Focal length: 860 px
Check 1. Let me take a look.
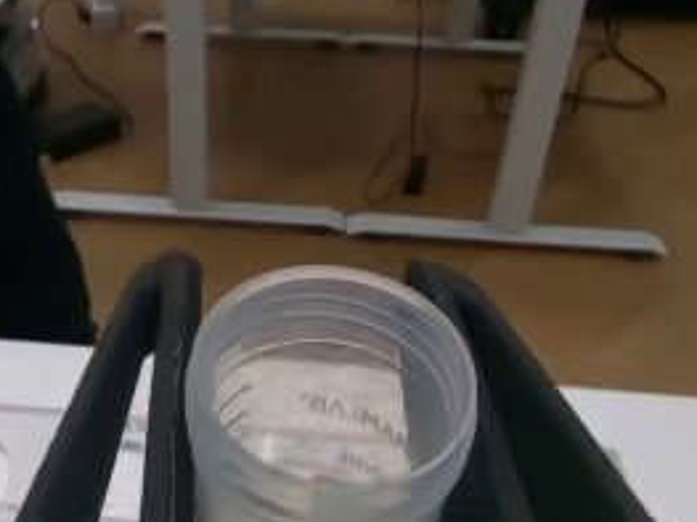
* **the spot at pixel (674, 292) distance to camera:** 1.59 m.
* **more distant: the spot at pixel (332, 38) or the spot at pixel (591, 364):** The spot at pixel (332, 38).
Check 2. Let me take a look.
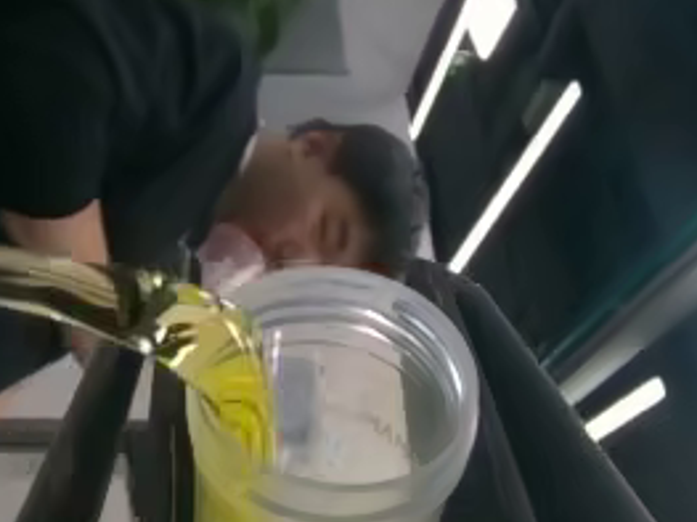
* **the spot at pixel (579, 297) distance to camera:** 4.75 m.
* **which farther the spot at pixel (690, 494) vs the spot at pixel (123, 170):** The spot at pixel (690, 494).
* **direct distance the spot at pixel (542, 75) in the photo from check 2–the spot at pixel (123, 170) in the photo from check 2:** 4.57 m.
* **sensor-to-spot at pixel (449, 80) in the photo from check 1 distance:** 2.28 m.
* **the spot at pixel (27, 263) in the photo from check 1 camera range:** 1.05 m.
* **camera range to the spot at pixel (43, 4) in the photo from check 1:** 2.60 m.
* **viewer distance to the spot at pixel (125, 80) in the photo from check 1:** 2.18 m.
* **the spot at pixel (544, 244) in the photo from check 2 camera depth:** 5.11 m.
